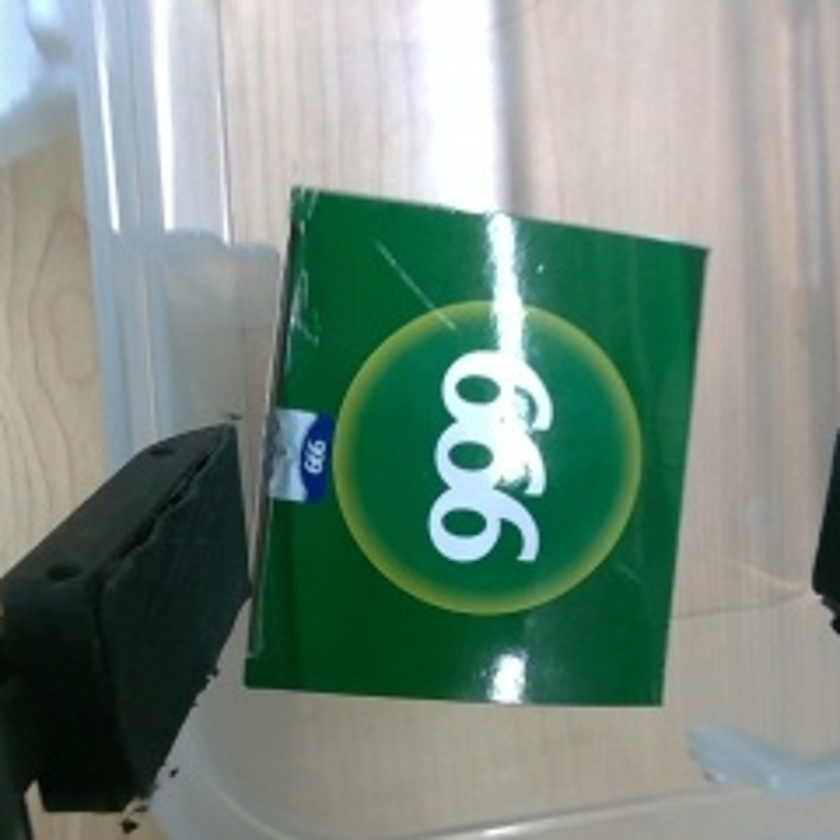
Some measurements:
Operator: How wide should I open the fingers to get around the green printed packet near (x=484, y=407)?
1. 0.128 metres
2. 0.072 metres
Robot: 2
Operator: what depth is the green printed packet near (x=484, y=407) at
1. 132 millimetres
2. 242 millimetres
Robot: 1
